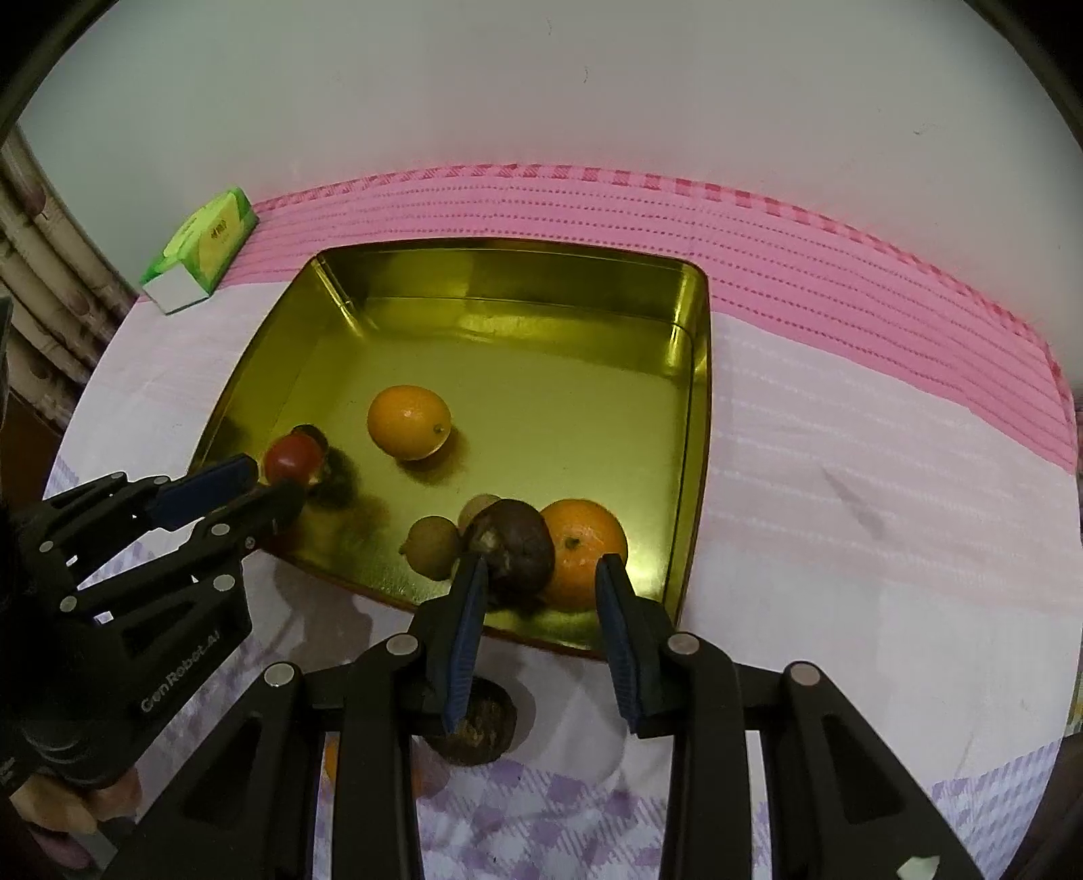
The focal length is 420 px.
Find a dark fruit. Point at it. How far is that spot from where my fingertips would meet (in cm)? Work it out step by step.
Where the fingertips would meet: pixel (542, 575), depth ≈ 12.9 cm
Dark fruit: pixel (509, 533), depth ≈ 13.2 cm
Ahead = object depth - fingertip depth = 13.2 - 12.9 = 0.3 cm
Right of the fingertips ≈ -1.1 cm
Down from the fingertips ≈ -1.3 cm
Total distance = √(ahead² + right² + down²) = √(0.3² + (-1.1)² + (-1.3)²) = 1.7 cm
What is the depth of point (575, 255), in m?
0.191
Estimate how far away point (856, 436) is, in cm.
18.2
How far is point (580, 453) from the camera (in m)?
0.194
